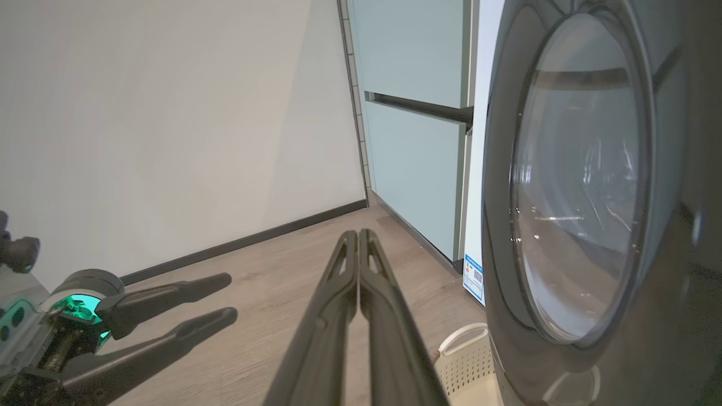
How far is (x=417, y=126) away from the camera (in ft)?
2.509

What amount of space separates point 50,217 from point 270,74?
33.68 inches

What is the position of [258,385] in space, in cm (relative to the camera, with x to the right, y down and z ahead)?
(-23.3, 43.2, 63.1)

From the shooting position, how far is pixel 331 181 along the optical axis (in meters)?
1.147

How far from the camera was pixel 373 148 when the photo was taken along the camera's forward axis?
1.132 meters

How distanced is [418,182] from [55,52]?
1088 mm

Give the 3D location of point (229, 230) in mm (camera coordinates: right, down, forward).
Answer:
(-507, 119, 1083)

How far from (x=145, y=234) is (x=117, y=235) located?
0.088 metres

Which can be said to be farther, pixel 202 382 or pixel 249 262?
pixel 249 262

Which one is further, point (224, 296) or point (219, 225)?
point (219, 225)

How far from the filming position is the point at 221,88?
0.887 m

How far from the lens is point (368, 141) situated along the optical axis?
3.722 feet

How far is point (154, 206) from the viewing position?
95.6 cm

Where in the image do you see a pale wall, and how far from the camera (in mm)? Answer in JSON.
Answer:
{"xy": [169, 112], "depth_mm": 864}

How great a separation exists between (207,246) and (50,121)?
1.971 ft

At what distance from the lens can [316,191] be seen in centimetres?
114.2

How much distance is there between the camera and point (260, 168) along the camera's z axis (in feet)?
3.391

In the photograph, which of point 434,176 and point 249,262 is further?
point 249,262
